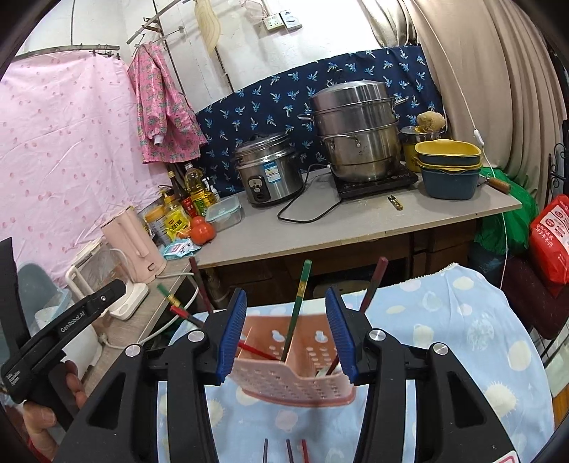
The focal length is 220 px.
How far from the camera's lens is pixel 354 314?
0.091 m

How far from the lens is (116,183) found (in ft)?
2.465

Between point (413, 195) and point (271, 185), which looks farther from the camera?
point (271, 185)

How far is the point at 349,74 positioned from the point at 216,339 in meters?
1.071

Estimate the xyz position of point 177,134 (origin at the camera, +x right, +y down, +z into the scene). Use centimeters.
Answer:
(-54.7, -52.9, 92.8)

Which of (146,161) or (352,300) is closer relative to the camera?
(352,300)

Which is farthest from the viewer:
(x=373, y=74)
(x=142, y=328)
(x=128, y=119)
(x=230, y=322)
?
(x=128, y=119)

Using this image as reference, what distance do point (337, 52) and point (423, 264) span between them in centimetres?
105.3

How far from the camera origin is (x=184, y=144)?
38.23 inches

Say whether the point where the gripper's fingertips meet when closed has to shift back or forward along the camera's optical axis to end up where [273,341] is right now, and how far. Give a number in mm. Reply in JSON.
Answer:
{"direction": "forward", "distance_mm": 152}

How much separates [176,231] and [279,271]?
460mm

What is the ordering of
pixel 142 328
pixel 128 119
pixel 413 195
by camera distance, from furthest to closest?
pixel 128 119 → pixel 413 195 → pixel 142 328

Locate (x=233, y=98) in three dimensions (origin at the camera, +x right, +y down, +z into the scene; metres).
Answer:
(-0.256, -0.680, 0.886)

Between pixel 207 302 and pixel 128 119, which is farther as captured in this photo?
pixel 128 119

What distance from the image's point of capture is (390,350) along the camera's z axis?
6.5 centimetres

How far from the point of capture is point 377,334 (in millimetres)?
74

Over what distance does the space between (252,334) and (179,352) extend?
0.229 m

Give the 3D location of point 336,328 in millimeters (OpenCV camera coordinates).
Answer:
(23, 41, 95)

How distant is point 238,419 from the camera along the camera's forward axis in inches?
10.12

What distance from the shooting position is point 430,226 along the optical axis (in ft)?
1.564

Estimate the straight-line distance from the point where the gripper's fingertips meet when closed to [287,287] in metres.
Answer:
0.725

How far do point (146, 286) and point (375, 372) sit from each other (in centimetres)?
67.4

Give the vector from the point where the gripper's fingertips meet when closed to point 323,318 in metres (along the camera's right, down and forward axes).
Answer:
(0.040, 0.051, 0.103)

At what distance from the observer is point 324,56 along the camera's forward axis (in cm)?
80.3

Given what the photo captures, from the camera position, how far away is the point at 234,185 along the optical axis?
1.207 metres

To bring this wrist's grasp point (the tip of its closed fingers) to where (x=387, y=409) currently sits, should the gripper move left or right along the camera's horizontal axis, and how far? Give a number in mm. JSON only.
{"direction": "right", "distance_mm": 26}

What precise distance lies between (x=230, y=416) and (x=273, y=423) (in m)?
0.076
